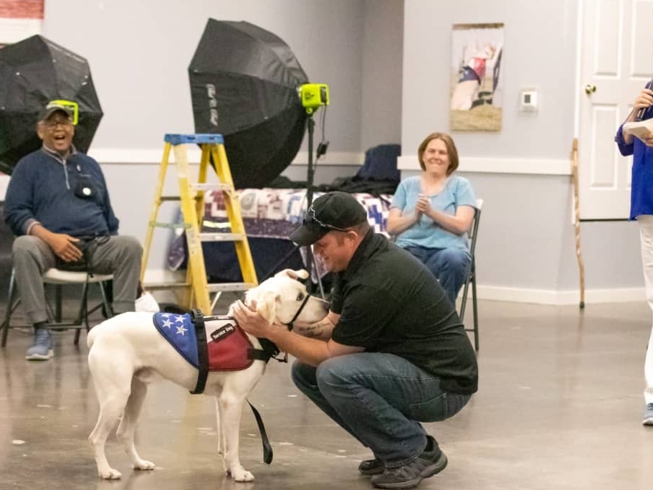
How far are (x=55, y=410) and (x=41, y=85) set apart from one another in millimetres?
3495

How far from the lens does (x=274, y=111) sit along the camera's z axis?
12075 millimetres

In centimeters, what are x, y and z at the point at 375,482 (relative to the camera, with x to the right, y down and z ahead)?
(15, 72, 665)

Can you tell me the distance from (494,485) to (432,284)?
2.18 ft

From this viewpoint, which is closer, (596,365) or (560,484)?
(560,484)

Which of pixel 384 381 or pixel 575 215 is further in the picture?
pixel 575 215

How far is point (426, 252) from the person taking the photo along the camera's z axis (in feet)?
36.9

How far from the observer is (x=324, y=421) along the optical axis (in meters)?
8.45

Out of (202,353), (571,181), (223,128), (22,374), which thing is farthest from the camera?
(571,181)

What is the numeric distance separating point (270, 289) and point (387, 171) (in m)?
10.8

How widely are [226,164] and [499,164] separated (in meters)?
3.85

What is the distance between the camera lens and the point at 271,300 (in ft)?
21.1

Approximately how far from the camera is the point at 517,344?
1196 cm

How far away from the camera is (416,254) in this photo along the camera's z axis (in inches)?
445

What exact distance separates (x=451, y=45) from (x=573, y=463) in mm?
8859

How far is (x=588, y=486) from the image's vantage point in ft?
22.3

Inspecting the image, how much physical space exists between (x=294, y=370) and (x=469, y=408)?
208 centimetres

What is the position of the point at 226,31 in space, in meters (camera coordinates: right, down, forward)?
(-0.57, -1.21, 12.42)

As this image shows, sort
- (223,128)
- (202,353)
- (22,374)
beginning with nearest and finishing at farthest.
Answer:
(202,353)
(22,374)
(223,128)

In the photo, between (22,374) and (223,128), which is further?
(223,128)

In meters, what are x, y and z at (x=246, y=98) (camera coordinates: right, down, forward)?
(-0.45, -0.81, 12.18)

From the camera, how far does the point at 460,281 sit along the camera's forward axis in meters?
11.1

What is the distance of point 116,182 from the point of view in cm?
1565
